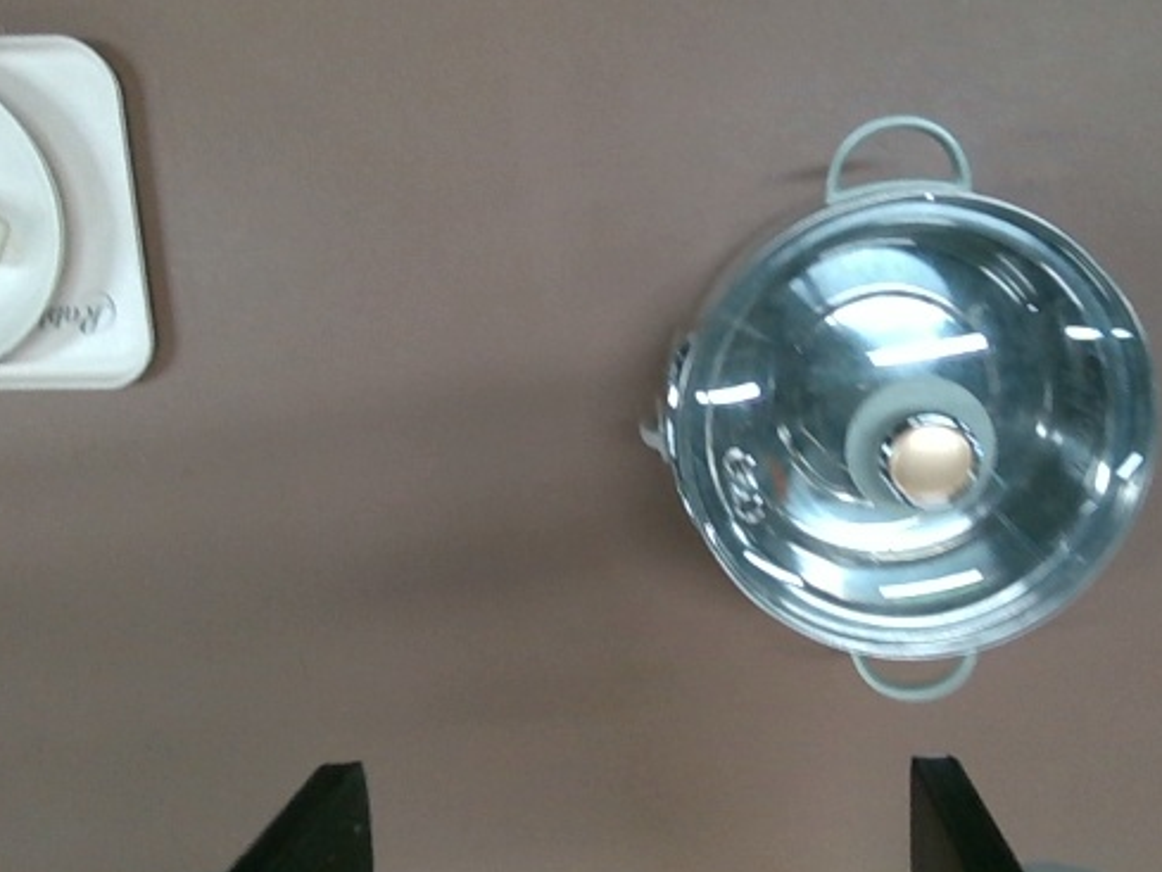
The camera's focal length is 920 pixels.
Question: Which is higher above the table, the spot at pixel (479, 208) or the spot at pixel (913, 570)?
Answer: spot at pixel (913, 570)

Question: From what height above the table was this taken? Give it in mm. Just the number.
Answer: 591

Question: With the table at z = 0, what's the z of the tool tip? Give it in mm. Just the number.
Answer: 445

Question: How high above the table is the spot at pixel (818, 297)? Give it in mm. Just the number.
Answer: 37

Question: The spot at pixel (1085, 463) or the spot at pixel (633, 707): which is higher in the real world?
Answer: spot at pixel (1085, 463)

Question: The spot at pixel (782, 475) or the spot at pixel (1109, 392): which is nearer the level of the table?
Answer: spot at pixel (782, 475)

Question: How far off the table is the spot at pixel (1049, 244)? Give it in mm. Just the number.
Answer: 126

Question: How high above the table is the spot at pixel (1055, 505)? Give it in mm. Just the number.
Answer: 105

